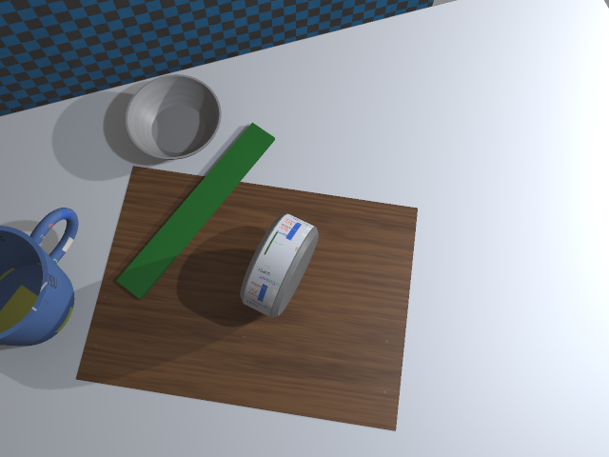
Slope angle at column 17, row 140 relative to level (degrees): 0°
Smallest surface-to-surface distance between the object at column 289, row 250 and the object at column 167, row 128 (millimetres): 106 mm
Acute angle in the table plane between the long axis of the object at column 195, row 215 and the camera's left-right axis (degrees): 54°
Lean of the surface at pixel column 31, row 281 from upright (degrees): 90°
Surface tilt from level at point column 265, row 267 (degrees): 21°
